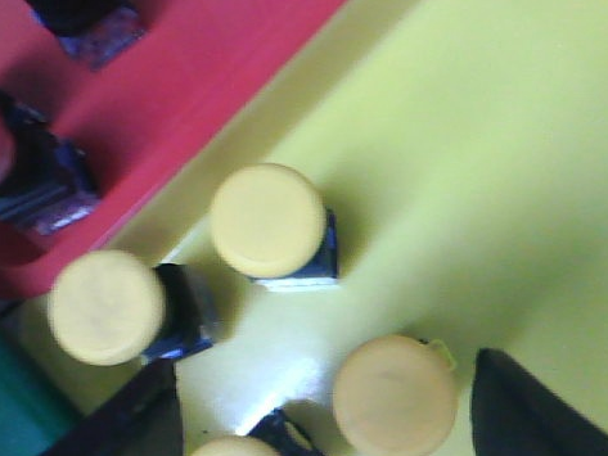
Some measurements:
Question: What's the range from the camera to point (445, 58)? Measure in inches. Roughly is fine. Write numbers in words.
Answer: Eleven inches

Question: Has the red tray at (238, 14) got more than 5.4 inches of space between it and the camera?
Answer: Yes

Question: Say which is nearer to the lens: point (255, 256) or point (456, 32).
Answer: Point (255, 256)

